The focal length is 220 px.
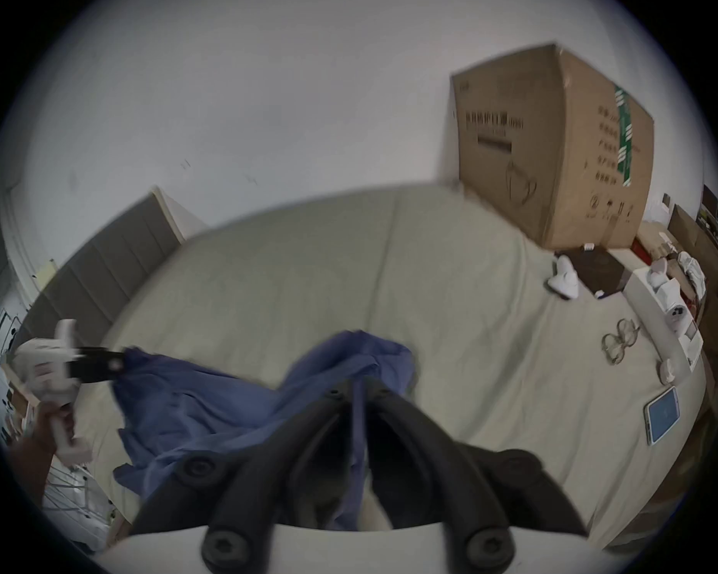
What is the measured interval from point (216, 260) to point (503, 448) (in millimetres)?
823

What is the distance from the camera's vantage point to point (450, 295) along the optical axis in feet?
1.124

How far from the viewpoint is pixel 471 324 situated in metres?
0.292

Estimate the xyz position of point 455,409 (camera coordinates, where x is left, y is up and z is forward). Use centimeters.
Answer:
(-11.0, -13.9, 20.8)

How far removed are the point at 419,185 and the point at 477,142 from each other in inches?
11.86

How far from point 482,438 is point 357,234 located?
1.639 ft

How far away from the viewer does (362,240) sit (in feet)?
1.720

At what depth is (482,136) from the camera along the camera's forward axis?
0.543m

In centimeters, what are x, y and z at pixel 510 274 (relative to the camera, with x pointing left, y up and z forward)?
(-29.0, 2.5, 35.3)

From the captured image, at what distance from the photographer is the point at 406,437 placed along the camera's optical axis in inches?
2.37

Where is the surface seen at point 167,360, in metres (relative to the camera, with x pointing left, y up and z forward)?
(0.363, -0.139, 0.294)

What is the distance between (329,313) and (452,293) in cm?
20.8

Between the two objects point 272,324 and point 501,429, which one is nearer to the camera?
point 501,429

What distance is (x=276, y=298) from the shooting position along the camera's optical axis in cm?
40.8

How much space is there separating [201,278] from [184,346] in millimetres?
286

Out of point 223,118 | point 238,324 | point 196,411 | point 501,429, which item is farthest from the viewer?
point 223,118

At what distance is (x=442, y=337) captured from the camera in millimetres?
285

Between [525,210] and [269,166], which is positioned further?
[269,166]

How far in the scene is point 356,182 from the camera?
2.915 ft

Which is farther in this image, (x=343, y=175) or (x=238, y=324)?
(x=343, y=175)

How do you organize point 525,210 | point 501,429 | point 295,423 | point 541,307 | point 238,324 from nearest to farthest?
point 295,423 < point 501,429 < point 541,307 < point 238,324 < point 525,210

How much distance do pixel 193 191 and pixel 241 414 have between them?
115.0cm

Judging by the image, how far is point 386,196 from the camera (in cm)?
76.6
